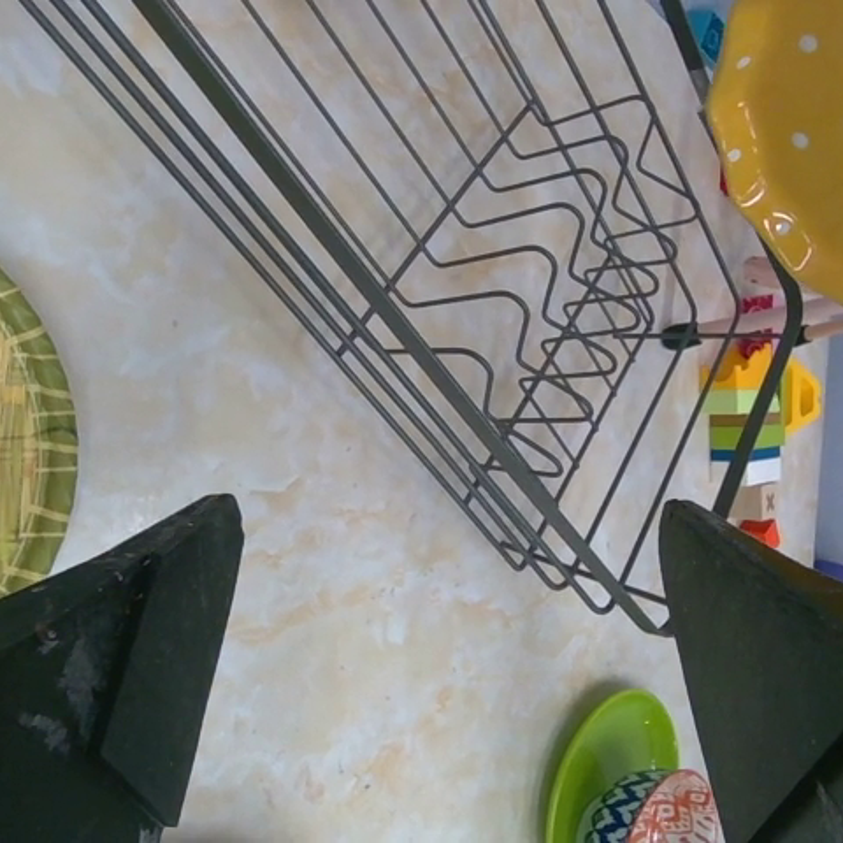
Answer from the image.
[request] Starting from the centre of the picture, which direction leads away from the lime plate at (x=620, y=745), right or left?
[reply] left
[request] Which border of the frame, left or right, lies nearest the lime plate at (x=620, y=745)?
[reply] right
